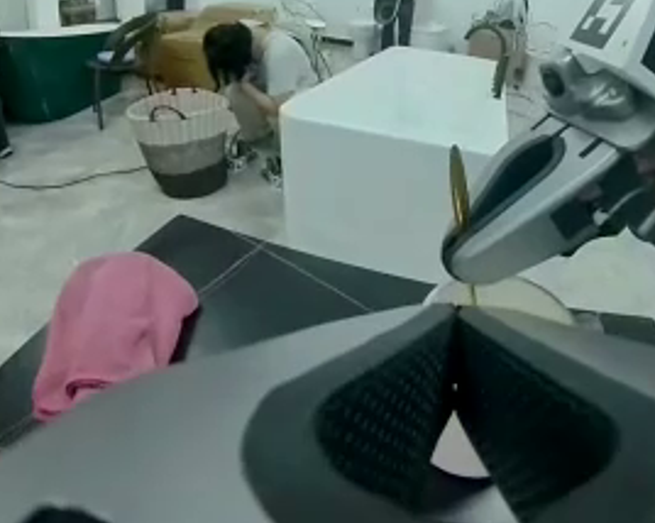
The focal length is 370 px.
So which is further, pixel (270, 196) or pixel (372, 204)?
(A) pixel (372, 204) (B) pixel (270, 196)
B
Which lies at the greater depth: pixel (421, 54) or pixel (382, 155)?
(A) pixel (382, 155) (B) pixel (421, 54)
B
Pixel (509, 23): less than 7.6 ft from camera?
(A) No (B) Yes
A
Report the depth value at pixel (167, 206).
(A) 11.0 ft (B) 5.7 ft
B
